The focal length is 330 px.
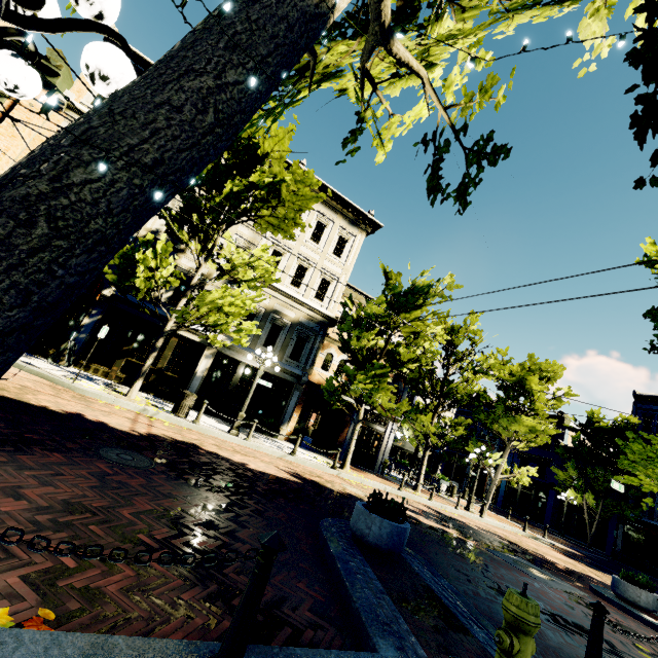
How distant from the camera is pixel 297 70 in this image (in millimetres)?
3961

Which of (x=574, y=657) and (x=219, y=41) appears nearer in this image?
(x=219, y=41)

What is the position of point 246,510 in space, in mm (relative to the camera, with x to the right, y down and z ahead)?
(-1407, 3085, 5594)

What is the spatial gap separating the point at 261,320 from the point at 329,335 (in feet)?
13.7

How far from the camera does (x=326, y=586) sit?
4.07m

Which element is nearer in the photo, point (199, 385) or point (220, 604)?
point (220, 604)

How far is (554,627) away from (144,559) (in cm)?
694

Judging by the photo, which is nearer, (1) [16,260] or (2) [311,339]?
(1) [16,260]

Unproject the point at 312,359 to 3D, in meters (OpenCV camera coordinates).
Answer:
(-0.95, 1.70, 18.41)

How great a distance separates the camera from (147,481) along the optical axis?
5.18 meters

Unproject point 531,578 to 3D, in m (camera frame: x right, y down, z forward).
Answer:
(5.40, 6.66, 8.79)

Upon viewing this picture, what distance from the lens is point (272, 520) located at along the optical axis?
5605 mm

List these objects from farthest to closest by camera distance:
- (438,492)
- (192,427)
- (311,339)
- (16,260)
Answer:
(438,492) → (311,339) → (192,427) → (16,260)

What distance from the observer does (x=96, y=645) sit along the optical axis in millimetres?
1953

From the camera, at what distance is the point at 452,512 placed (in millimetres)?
16406

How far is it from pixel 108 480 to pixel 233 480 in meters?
2.88

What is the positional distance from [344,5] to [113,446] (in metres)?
7.23

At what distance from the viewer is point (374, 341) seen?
1498 centimetres

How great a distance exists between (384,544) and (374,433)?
15.6 meters

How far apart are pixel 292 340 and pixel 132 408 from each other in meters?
8.94

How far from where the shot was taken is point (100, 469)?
494 cm

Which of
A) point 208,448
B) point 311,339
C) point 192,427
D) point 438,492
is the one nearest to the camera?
point 208,448

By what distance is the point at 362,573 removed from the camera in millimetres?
4500
